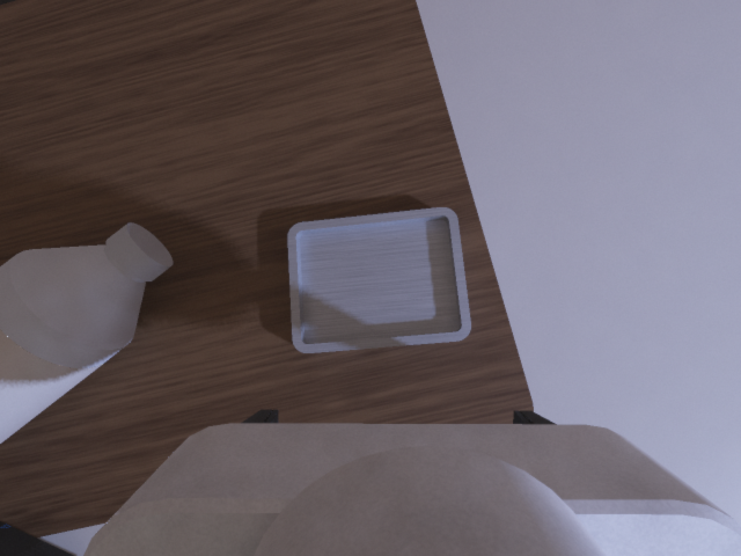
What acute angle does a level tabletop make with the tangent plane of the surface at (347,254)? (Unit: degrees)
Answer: 0
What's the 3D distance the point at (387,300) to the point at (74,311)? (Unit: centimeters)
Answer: 15.4
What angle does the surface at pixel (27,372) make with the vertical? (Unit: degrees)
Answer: 37
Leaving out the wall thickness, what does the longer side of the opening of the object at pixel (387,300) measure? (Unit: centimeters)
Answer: 8.8
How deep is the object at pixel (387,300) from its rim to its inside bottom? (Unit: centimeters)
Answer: 0.8
